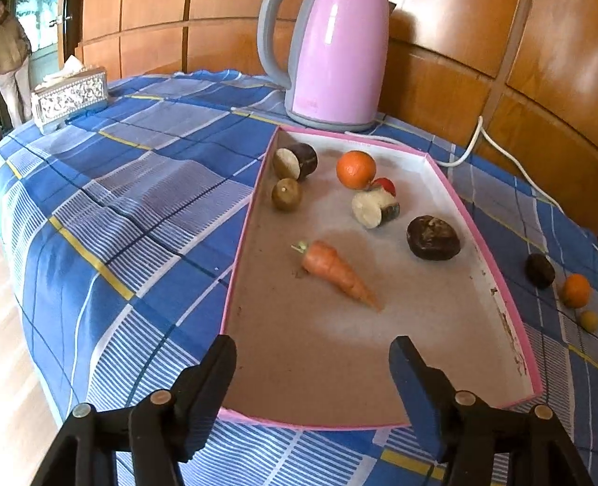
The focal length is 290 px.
### camera distance: the spot at (234,145) less than the spot at (448,370)? (Y/N)
N.

### In terms of distance from the camera, by what margin does the spot at (112,150) exceed the spot at (166,235)?
113mm.

### What distance separates the spot at (305,298) from the camera?
185mm.

### Between the spot at (166,235) and the spot at (222,144), what's the distance?
172mm.

### Give me the depth of the spot at (100,151).
322mm.

### How far is the spot at (112,150) away from the spot at (100,151)?
22mm.

### Distance of the spot at (222,144) from camera < 740mm? (Y/N)
Y.

### Roughly how far is the spot at (234,145) from the spot at (305,298) in the actual scene?
240mm.

